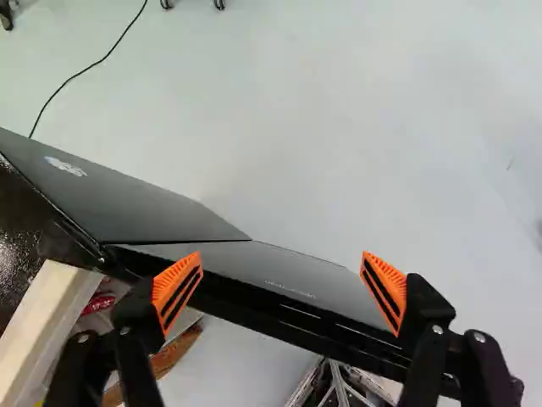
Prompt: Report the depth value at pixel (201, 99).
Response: About 119.2 cm.

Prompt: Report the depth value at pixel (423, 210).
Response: About 96.1 cm.

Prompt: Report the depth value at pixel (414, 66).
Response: About 107.6 cm.

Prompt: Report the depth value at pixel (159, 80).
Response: About 124.8 cm.

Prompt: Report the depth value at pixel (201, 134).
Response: About 115.9 cm.

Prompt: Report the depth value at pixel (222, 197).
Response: About 108.7 cm.

